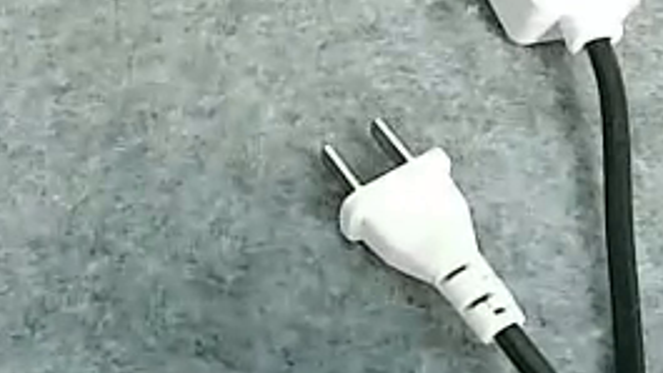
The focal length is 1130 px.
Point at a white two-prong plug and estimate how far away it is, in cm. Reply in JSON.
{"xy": [411, 216], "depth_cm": 21.8}
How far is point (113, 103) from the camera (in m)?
0.240
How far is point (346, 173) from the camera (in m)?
0.228
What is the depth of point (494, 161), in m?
0.237
